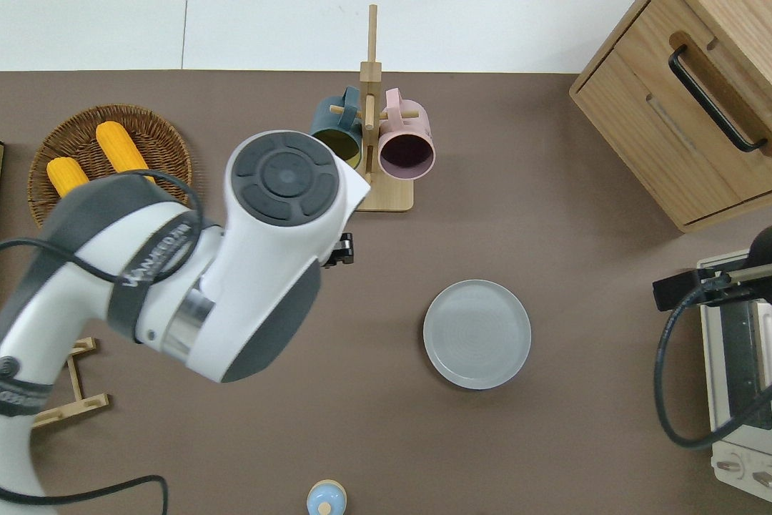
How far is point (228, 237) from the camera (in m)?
0.307
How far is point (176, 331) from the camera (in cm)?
31.7
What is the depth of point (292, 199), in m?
0.304
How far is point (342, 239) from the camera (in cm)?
56.0
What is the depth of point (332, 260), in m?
0.598
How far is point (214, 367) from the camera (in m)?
0.326
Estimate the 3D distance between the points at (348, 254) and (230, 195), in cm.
26.3
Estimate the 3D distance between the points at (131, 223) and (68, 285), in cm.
5.4
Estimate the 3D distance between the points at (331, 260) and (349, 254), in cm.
5.0
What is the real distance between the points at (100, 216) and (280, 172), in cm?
11.8
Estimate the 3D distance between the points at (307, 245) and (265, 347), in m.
0.073
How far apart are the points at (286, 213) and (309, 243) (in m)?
0.031
